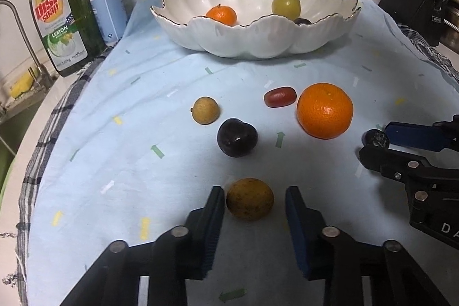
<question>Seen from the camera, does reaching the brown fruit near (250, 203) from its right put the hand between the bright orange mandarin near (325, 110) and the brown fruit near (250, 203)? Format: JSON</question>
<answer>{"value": "yes"}</answer>
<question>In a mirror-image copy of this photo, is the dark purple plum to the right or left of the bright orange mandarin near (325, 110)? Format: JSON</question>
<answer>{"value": "right"}</answer>
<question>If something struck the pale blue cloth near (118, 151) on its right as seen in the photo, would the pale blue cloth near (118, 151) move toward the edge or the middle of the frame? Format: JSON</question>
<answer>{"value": "the edge"}</answer>
